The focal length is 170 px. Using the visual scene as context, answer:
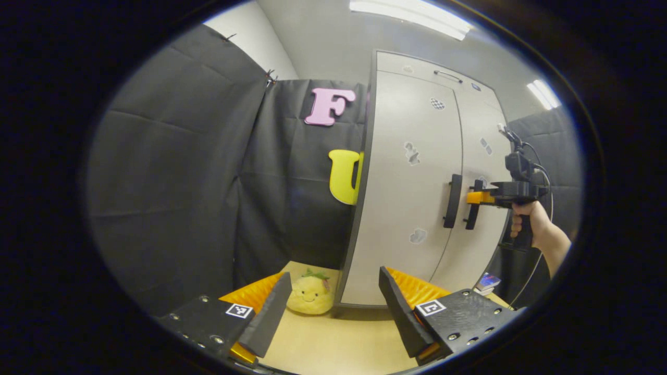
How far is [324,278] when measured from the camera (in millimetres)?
525

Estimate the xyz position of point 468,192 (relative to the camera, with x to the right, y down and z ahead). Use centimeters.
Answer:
(37.8, 0.6, 35.2)

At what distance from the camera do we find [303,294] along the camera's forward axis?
1.545 ft

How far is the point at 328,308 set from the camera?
46.3 centimetres

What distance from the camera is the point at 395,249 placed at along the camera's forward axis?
1.286 ft

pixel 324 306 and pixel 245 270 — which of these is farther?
pixel 245 270

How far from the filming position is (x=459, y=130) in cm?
35.0

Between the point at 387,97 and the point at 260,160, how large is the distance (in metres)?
0.757

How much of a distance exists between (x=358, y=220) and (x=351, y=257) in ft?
0.385

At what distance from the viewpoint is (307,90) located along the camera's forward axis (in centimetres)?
90.9

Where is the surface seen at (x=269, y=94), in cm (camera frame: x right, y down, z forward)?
(-43.1, -74.8, 89.4)

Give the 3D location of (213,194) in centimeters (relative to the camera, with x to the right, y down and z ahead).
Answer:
(-57.8, 2.0, 66.4)

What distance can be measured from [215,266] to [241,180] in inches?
23.01

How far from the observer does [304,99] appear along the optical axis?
90.6 centimetres

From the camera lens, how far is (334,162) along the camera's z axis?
2.880 ft

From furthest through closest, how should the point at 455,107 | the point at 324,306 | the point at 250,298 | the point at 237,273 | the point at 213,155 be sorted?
the point at 237,273 → the point at 213,155 → the point at 324,306 → the point at 455,107 → the point at 250,298

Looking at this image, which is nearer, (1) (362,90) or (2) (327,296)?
(2) (327,296)

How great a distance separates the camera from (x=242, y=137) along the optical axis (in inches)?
31.65

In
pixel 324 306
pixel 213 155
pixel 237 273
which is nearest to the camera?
pixel 324 306

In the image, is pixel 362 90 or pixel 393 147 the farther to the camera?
pixel 362 90

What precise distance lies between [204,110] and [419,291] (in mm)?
949

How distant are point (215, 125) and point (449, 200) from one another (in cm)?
98.6

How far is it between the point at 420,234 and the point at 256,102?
1.153 metres
